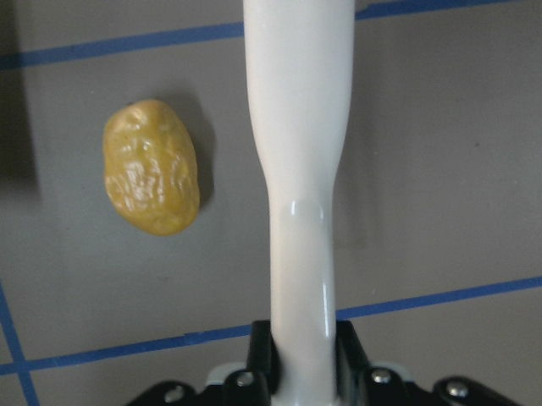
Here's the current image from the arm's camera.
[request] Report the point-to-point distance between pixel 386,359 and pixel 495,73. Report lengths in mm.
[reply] 252 millimetres.
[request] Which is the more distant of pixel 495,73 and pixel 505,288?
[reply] Pixel 505,288.
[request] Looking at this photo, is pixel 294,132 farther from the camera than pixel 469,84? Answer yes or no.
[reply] No.
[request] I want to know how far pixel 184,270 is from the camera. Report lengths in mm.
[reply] 314 millimetres.
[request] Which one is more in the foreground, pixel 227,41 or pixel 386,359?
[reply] Pixel 227,41.
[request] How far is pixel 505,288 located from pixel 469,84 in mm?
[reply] 179 millimetres.
